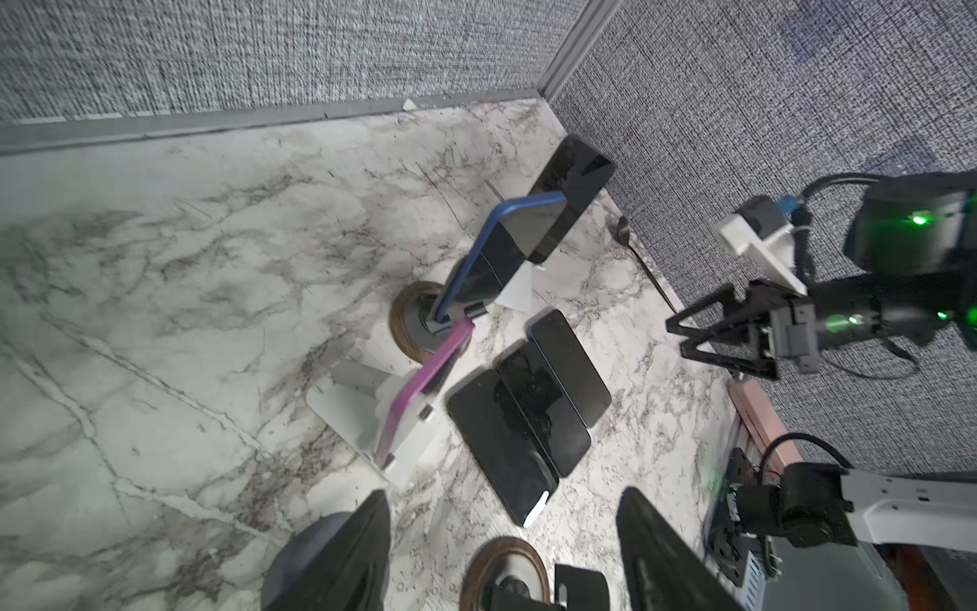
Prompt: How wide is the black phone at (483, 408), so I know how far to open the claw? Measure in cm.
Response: 6.9 centimetres

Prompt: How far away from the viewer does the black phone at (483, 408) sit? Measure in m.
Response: The depth is 0.369 metres.

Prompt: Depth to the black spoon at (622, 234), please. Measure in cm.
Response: Roughly 65.2 centimetres from the viewpoint.

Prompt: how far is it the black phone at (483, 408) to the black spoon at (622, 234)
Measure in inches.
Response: About 17.6 inches, straight-line.

